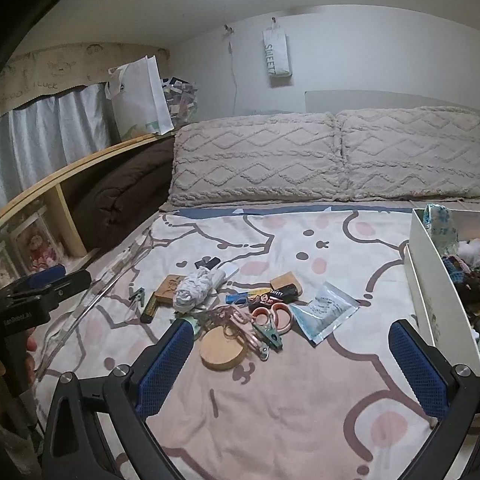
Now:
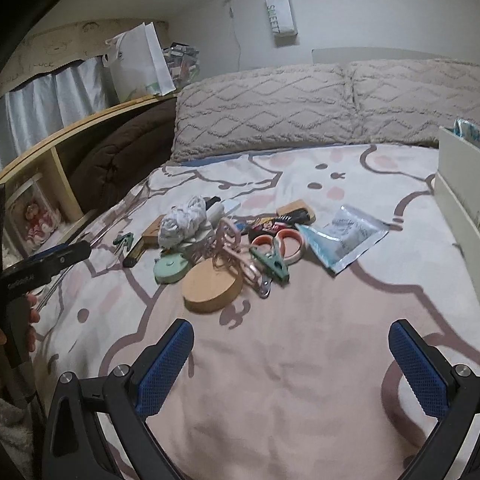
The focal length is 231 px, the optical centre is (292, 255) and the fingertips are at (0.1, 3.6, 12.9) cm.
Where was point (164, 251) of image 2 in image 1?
[179, 314]
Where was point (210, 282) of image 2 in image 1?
[223, 348]
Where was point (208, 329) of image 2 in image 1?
[225, 383]
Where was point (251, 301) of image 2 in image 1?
[255, 363]
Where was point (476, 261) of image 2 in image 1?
[424, 334]
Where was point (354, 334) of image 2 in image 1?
[327, 388]
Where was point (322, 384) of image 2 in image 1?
[306, 421]
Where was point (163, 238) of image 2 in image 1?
[179, 305]
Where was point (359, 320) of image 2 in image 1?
[331, 379]
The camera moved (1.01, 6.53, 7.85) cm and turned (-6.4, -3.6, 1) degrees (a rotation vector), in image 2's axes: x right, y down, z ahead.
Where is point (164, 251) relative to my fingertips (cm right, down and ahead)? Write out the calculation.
Same point in image 1: (179, 314)
Lens distortion: too large to triangulate
Depth by eye ~ 28.9 cm
Right of the camera ~ -17.9 cm
Down from the camera ~ -0.5 cm
From the fingertips = (right, down, depth) - fingertips = (-17.9, -0.5, 28.9) - (0.1, 3.6, 12.9) = (-18.0, -4.1, 16.0) cm
Would closing now pinch that exact spot? no
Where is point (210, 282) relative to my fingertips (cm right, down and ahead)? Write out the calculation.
Same point in image 1: (223, 348)
Lens distortion: too large to triangulate
Depth by eye ~ 21.8 cm
Right of the camera ~ -8.2 cm
Down from the camera ~ 2.7 cm
From the fingertips = (right, down, depth) - fingertips = (-8.2, 2.7, 21.8) - (0.1, 3.6, 12.9) = (-8.3, -0.9, 8.9) cm
Would closing now pinch that exact spot? no
